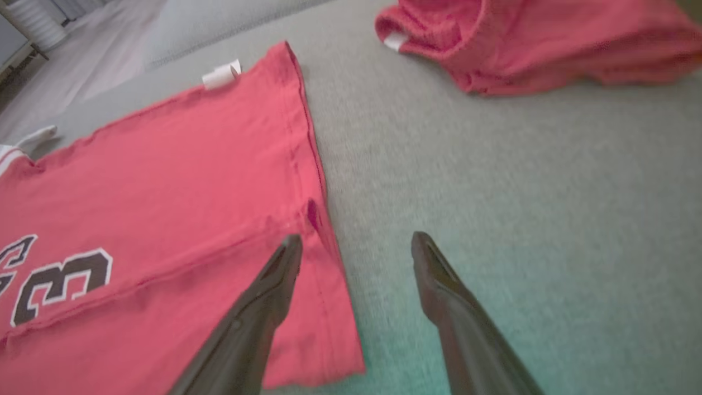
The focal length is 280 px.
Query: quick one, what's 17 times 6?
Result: It's 102
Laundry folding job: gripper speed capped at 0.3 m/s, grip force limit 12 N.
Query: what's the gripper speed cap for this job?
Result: The gripper speed is capped at 0.3 m/s.
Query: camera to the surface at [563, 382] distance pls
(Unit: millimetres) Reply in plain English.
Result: From the viewpoint of this photo, the surface at [563, 382] is 97 millimeters away.
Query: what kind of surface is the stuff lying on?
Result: It's lying on a plain grey-green surface that looks like fabric.
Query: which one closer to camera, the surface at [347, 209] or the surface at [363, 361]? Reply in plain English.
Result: In the comparison between the surface at [347, 209] and the surface at [363, 361], the closer to the camera is the surface at [363, 361].
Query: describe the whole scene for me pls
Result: A red garment with black and white characters is spread out on the left of a grey-green surface, partly folded over. Another piece of red fabric sits crumpled at the top right, and the right side of the surface is mostly bare. Two dark gripper fingers come in from the bottom, and a bit of floor shows at the top left.
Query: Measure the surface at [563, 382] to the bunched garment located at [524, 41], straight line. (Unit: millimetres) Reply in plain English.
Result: Measured point to point, the surface at [563, 382] and the bunched garment located at [524, 41] are 178 millimeters apart.
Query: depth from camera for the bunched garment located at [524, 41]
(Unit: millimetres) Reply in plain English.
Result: In camera coordinates, the bunched garment located at [524, 41] has a depth of 164 millimeters.
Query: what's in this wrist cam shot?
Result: Two dark gripper fingers point at a red garment with black and white lettering laid out on a grey-green surface, with more red fabric bunched up at the top right.
